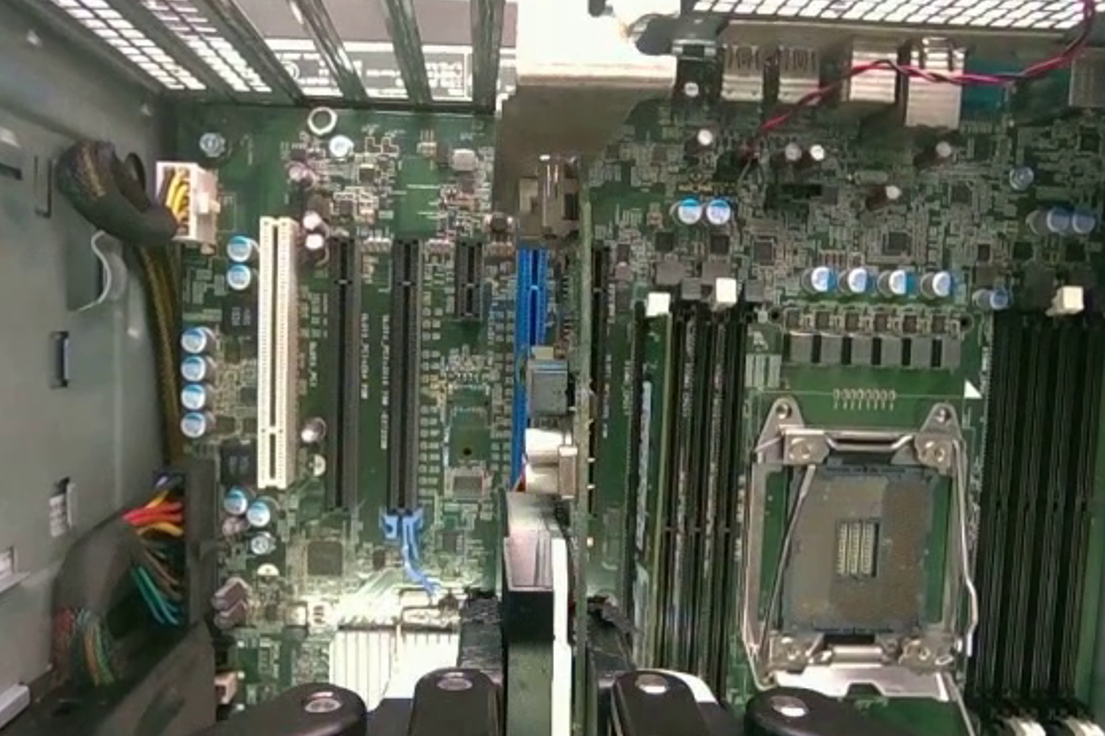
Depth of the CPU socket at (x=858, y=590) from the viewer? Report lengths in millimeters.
269 mm
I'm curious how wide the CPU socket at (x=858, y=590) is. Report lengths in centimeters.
7.9 cm
